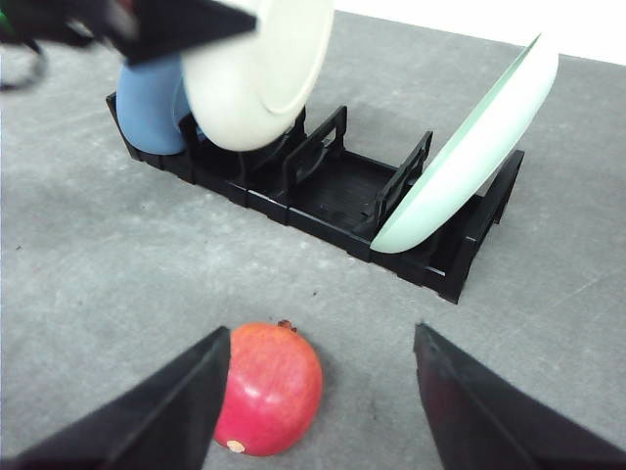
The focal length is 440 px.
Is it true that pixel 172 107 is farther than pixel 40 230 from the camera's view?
No

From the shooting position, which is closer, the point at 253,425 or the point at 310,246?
the point at 253,425

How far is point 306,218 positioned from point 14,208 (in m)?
0.315

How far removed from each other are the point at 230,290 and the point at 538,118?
0.411 meters

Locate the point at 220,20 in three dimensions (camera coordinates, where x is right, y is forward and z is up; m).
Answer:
(-0.057, 0.252, 0.121)

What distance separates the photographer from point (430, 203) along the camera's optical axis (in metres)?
0.270

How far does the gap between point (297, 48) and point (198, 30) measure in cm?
8.2

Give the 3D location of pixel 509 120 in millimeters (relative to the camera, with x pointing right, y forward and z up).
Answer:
(107, 254, 65)

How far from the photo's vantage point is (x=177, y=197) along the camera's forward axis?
46.8 centimetres

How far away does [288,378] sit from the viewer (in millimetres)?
263

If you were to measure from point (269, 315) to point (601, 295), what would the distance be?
0.273 meters

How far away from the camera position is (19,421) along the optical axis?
318mm

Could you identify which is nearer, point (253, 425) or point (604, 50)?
point (253, 425)

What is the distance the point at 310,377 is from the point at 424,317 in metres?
0.126

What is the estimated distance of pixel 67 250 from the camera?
42.5 centimetres

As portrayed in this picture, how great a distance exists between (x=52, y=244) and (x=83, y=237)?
0.095 feet

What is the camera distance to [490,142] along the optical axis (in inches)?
10.05

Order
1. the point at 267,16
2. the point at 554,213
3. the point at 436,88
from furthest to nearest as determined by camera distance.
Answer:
the point at 436,88 → the point at 554,213 → the point at 267,16

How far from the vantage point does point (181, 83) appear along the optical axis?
0.397 metres

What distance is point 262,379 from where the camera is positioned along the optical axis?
259 millimetres

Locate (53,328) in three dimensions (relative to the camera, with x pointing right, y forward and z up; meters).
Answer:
(-0.222, 0.368, -0.078)

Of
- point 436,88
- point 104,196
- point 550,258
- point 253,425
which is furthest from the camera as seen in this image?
point 436,88

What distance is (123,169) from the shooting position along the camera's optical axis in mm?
503
